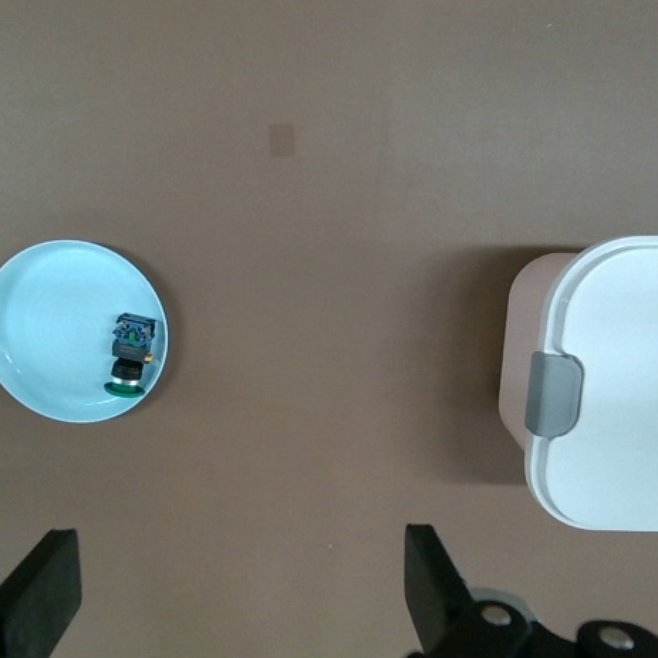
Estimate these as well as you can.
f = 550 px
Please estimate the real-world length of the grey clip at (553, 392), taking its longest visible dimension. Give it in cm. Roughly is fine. 7cm
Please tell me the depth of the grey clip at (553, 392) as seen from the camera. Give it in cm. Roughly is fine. 41cm
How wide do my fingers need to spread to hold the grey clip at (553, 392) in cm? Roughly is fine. 4cm
